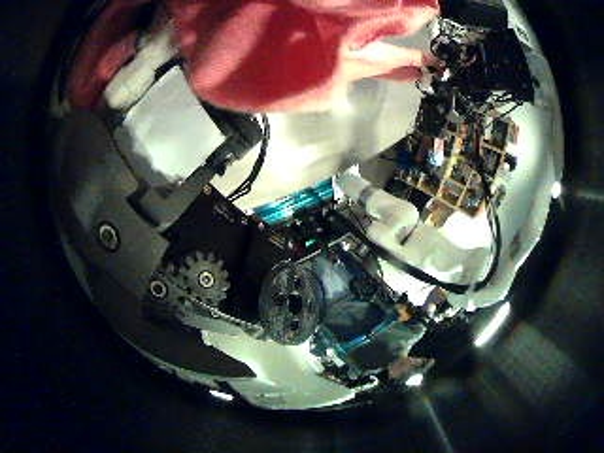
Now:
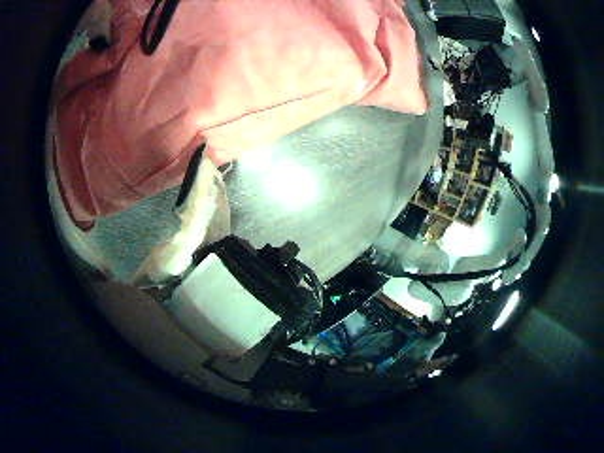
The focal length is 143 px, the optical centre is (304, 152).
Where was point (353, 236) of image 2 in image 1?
[302, 152]
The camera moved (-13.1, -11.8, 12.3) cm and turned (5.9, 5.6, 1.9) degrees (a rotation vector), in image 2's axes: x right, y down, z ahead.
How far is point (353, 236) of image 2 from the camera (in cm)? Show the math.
Match in image 1: (302, 152)
Lens distortion: too large to triangulate
Estimated depth ≈ 23.0 cm
